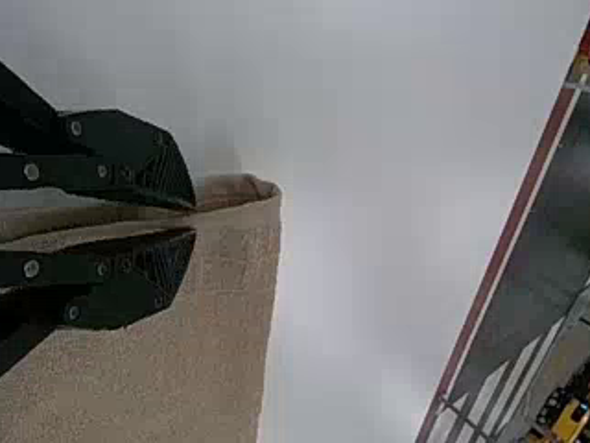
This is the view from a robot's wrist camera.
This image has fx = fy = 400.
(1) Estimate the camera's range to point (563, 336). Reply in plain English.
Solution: Around 5657mm.
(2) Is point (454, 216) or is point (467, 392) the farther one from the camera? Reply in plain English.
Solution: Point (467, 392) is the farther one.
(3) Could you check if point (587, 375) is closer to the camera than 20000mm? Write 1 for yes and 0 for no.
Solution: 1
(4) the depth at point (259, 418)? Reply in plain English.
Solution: I'd say 333mm.
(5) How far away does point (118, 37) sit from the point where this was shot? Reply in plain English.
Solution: I'd say 176mm.
